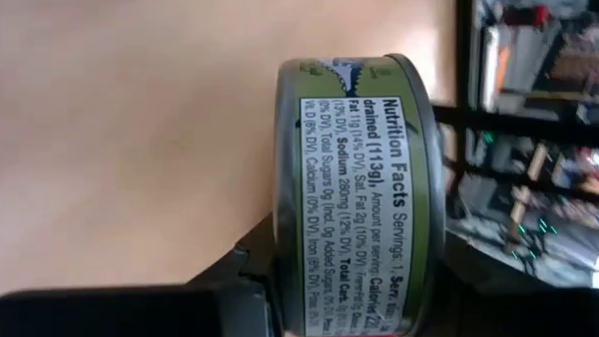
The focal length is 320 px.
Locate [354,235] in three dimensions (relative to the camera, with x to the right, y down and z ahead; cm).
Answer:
(1.2, 1.4, 7.0)

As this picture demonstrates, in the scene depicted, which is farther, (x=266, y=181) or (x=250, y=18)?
(x=266, y=181)

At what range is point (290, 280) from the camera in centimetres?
7.3

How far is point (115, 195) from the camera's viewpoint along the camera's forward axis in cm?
13.8

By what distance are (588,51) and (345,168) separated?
189.23 inches

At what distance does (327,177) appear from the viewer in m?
0.071

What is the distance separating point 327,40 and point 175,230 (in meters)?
0.151

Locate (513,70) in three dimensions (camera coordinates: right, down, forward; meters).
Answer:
(2.462, -1.129, 3.650)

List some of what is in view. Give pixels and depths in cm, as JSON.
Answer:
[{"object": "green-labelled tin", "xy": [358, 190], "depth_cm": 7.0}]

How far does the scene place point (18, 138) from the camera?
0.356 ft

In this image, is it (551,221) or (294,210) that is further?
(551,221)

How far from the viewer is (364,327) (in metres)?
0.079

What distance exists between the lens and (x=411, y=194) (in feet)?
0.230

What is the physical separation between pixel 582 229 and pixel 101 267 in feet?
14.243

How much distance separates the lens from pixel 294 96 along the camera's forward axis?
0.260 feet

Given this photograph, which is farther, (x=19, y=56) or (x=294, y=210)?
(x=19, y=56)

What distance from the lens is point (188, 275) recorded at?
180 millimetres

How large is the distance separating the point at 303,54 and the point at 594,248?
4.270 meters
